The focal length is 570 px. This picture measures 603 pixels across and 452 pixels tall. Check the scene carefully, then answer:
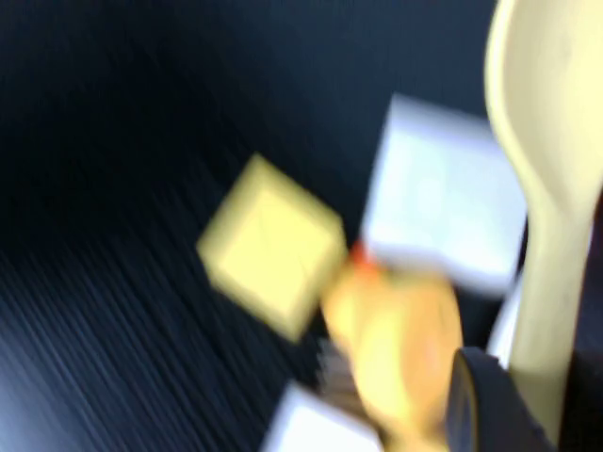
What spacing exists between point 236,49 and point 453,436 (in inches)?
6.75

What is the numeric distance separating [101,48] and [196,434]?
0.508ft

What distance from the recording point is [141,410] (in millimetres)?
216

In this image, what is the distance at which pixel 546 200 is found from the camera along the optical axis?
0.115 meters

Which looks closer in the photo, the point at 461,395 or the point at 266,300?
the point at 461,395

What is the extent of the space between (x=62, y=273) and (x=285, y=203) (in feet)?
0.294

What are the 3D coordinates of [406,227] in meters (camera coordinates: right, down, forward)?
(0.040, -0.004, 0.216)

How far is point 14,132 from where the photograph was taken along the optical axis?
0.226m

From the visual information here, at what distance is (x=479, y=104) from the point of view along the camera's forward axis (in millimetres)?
225

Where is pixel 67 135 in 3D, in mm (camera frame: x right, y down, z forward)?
(-91, -40, 225)

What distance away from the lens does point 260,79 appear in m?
0.226

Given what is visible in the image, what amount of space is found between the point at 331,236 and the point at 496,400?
0.415 feet

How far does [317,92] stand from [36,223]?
0.120 meters

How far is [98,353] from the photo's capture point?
218 millimetres

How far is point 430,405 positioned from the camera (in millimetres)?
203

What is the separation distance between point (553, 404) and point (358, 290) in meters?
0.103

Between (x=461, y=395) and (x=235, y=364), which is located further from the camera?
(x=235, y=364)

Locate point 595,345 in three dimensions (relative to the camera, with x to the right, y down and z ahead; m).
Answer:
(0.112, 0.040, 0.218)

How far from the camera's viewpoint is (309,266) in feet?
0.698

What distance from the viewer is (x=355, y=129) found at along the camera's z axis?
224mm
